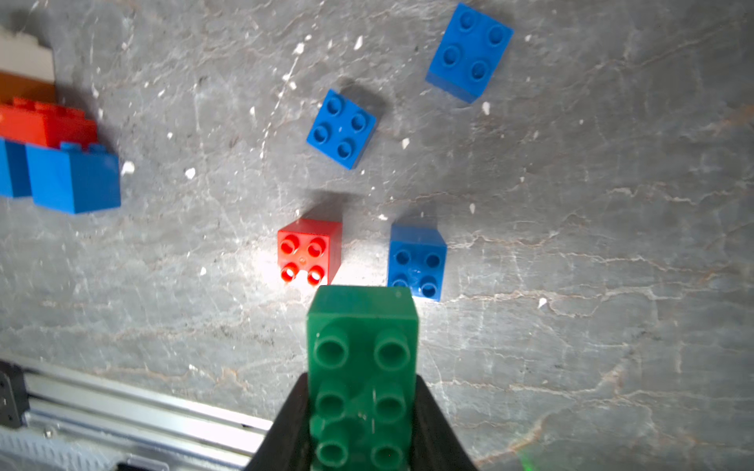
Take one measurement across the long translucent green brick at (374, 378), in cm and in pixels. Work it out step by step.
True span ≈ 2.8 cm
Opposite edges: (308, 378), (415, 378)
Span in pixels = 415 − 308 = 107 px
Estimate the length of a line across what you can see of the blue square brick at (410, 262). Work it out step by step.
True span ≈ 3.1 cm
Opposite edges: (388, 260), (444, 265)
Span in pixels = √((444 − 388)² + (265 − 260)²) = 56 px
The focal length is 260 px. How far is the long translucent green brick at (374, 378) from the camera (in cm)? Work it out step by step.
Depth = focal length × true span / span in pixels = 260 × 2.8 / 107 = 6.8 cm
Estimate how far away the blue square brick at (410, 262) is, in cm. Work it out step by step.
Depth = focal length × true span / span in pixels = 260 × 3.1 / 56 = 14.4 cm
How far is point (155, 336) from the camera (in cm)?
23.5
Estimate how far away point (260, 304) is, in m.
0.21
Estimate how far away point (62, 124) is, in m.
0.17
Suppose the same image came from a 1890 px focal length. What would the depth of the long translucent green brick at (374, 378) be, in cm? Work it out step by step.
Depth = focal length × true span / span in pixels = 1890 × 2.8 / 107 = 49.5 cm
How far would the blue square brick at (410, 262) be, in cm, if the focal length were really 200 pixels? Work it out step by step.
Depth = focal length × true span / span in pixels = 200 × 3.1 / 56 = 11.1 cm
